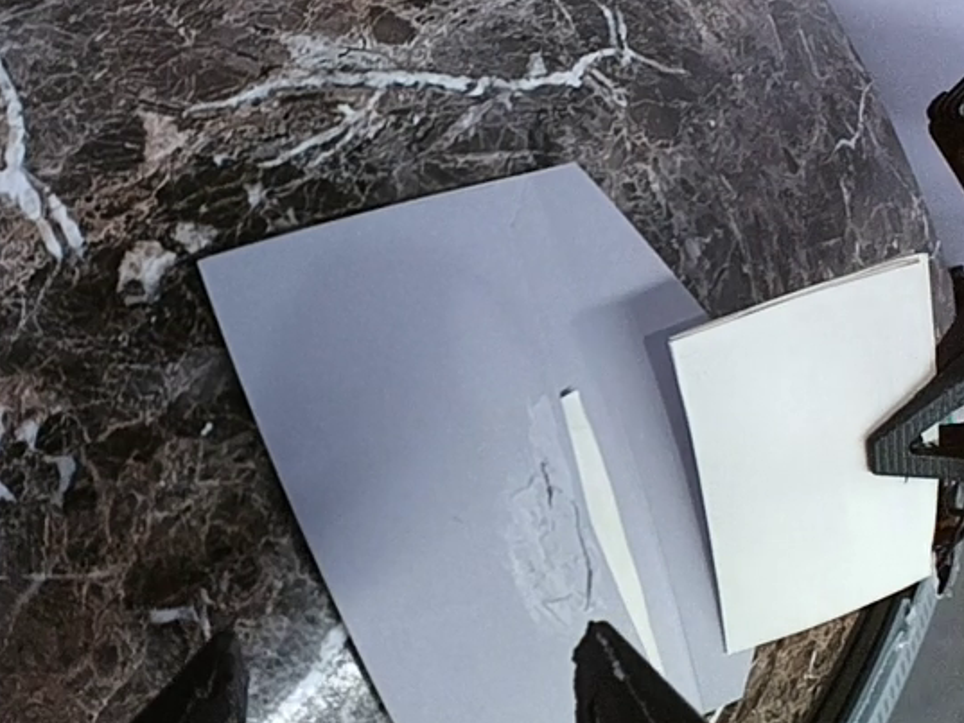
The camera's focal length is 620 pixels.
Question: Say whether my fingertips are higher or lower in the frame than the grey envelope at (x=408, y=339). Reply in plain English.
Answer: The fingertips are lower in the frame.

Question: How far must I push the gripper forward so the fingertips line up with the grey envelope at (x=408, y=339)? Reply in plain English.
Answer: The approach-axis offset between the TCP and the grey envelope at (x=408, y=339) is 3 inches.

